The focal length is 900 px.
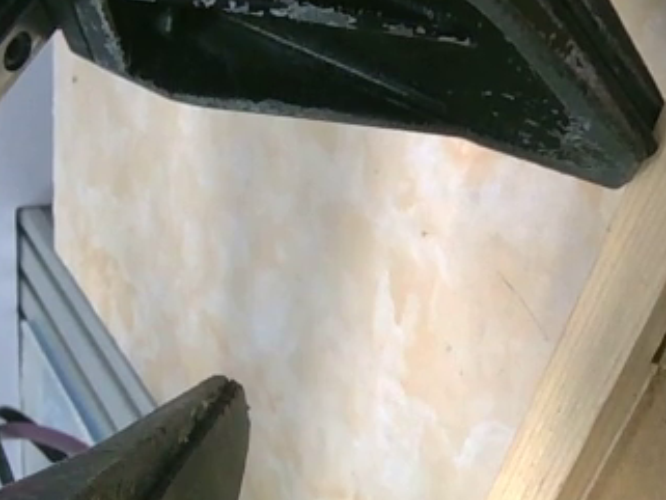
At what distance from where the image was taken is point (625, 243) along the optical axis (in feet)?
0.455

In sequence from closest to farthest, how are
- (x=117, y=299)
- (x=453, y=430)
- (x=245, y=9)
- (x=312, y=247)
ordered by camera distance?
(x=245, y=9) < (x=453, y=430) < (x=312, y=247) < (x=117, y=299)

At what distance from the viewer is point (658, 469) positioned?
0.150 metres

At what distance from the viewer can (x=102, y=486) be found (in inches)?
3.92

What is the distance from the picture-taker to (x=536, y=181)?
185mm

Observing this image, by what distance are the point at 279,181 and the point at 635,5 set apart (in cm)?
15.0

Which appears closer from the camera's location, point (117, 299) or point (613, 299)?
point (613, 299)

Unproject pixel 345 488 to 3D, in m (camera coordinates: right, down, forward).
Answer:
(0.005, 0.072, 0.274)

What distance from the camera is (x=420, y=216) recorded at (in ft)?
0.734

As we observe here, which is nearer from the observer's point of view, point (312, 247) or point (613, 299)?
point (613, 299)

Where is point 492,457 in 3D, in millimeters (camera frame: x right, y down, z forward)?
(38, 49, 209)

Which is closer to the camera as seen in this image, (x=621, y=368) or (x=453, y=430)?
(x=621, y=368)

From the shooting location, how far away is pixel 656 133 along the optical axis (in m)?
0.131

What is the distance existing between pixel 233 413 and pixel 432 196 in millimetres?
92

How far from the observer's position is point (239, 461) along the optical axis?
14.8cm

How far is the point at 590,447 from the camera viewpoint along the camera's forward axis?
6.07 inches

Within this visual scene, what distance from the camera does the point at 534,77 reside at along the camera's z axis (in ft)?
0.402

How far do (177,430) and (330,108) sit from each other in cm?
5.4

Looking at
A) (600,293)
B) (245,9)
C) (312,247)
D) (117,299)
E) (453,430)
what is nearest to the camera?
(245,9)

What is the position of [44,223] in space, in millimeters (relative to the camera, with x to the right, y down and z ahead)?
(-167, -16, 566)

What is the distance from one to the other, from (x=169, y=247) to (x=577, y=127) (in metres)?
0.270

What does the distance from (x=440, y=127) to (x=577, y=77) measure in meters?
0.026

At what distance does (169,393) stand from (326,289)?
15.5 centimetres
